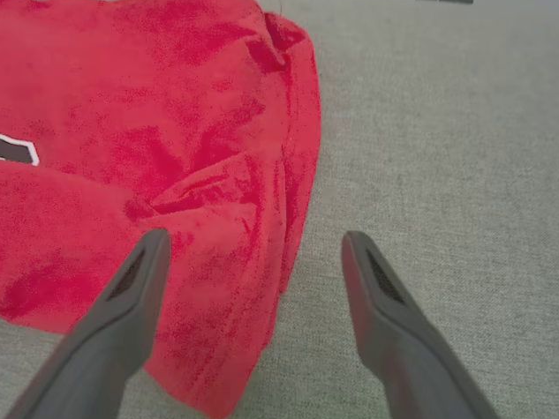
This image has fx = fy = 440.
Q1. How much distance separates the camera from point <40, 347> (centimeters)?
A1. Approximately 17 centimeters.

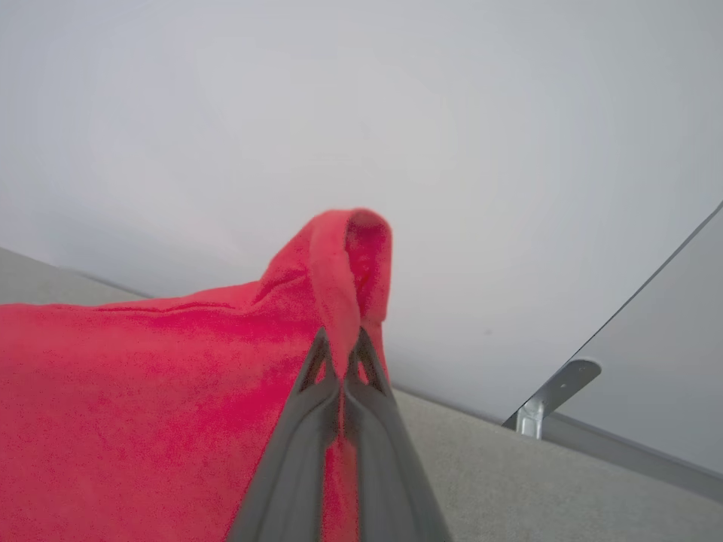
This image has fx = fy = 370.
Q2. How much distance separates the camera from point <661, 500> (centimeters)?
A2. Approximately 27 centimeters.

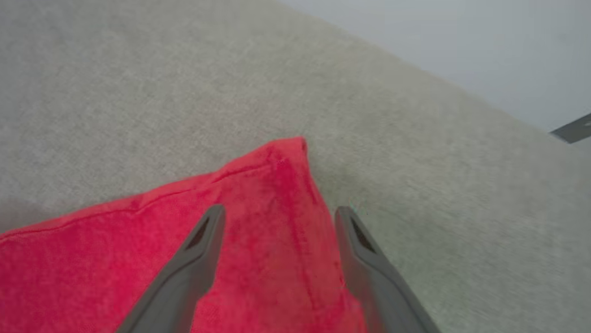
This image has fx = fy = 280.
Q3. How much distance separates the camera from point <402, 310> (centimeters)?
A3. Approximately 7 centimeters.

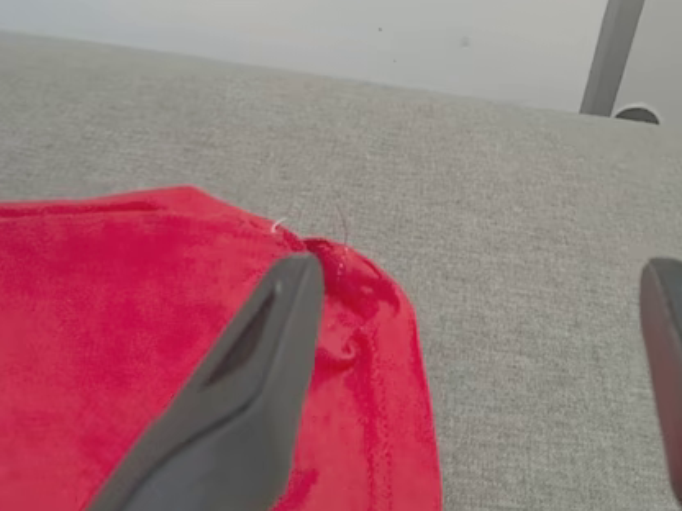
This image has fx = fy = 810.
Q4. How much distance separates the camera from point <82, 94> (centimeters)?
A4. Approximately 36 centimeters.

